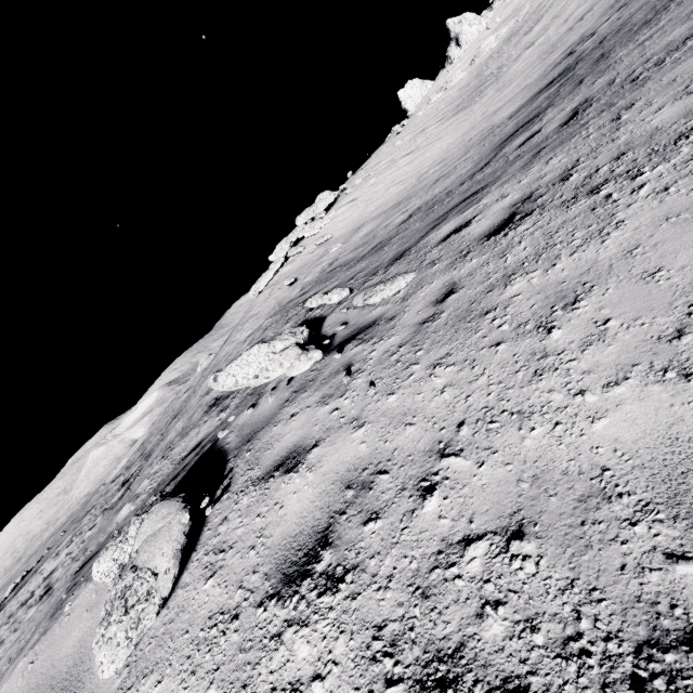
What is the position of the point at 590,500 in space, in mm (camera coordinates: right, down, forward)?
(989, 625, 1403)

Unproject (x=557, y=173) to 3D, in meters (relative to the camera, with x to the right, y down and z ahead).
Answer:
(2.66, -2.18, 4.37)

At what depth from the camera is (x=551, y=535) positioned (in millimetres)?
1397

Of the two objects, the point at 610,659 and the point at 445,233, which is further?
the point at 445,233

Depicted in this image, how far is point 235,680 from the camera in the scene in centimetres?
178

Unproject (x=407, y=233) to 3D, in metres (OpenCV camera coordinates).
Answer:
(1.41, -2.60, 7.98)

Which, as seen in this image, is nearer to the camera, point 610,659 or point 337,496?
point 610,659

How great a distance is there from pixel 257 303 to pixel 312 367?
38.6 ft

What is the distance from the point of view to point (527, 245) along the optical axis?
3410 millimetres

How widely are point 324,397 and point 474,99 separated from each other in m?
23.7

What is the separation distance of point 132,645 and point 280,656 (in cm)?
138

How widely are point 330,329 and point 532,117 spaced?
825 cm

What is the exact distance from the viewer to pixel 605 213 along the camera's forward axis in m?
2.95

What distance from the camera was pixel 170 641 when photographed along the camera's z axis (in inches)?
89.6

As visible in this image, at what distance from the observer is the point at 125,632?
7.82 feet

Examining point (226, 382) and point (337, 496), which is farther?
point (226, 382)

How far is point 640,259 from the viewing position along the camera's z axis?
2.25 m

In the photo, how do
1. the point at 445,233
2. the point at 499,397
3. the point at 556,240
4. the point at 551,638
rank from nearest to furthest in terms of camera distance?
the point at 551,638, the point at 499,397, the point at 556,240, the point at 445,233

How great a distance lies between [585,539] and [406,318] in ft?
9.09

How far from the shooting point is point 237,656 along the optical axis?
1.88 metres

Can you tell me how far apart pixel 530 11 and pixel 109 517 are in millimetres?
39062

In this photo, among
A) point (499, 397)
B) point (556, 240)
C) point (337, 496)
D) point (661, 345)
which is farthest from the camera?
point (556, 240)

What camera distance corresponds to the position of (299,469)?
2.86 metres
